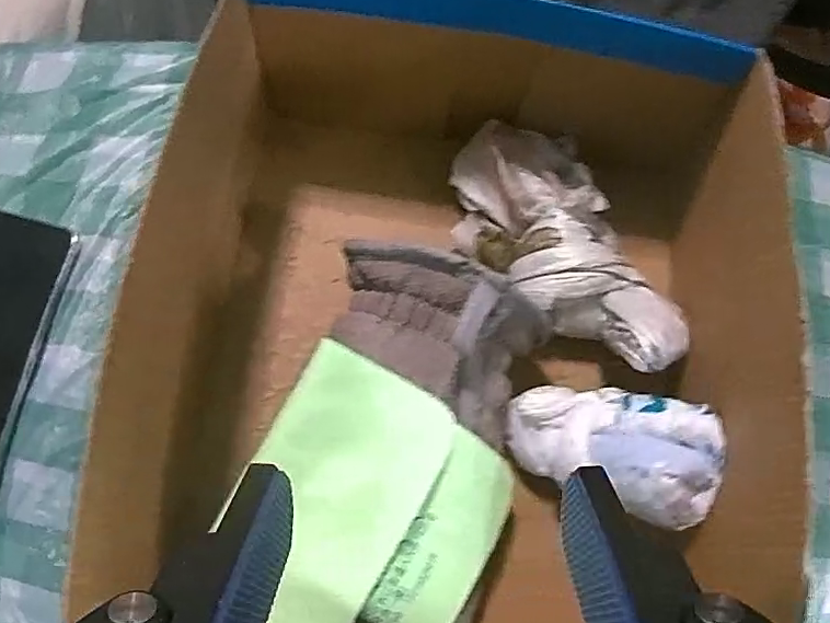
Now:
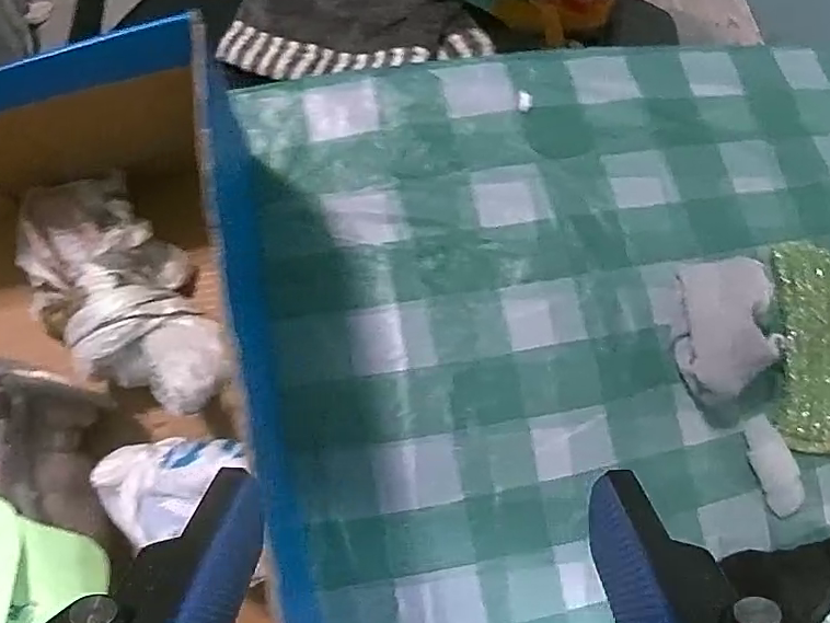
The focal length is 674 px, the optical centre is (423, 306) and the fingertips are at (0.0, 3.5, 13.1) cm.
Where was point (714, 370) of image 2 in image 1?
out of view
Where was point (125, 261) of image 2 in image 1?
[588, 220]
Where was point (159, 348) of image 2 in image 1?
[625, 307]
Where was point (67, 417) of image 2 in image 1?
[520, 343]
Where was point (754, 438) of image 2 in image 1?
out of view
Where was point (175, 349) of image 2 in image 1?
[646, 313]
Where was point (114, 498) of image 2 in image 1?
[539, 429]
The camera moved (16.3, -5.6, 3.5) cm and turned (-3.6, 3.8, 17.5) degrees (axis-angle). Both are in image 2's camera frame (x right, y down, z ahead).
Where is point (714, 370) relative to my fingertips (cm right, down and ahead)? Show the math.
In image 1: out of view, so can't triangulate
Depth by eye ≈ 25.7 cm
Right of the camera ≈ 11.9 cm
Down from the camera ≈ 2.6 cm
Offset = (right, down, depth) - fingertips = (11.9, 2.6, 25.7) - (0.0, 3.5, 13.1) = (11.9, -0.9, 12.6) cm
Would closing now pinch that exact spot? no
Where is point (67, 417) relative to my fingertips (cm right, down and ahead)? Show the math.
In image 1: (520, 343)
Lens distortion: too large to triangulate
Depth by eye ≈ 23.9 cm
Right of the camera ≈ -14.2 cm
Down from the camera ≈ 4.4 cm
Offset = (right, down, depth) - fingertips = (-14.2, 4.4, 23.9) - (0.0, 3.5, 13.1) = (-14.2, 0.9, 10.8) cm
Would closing now pinch that exact spot? no
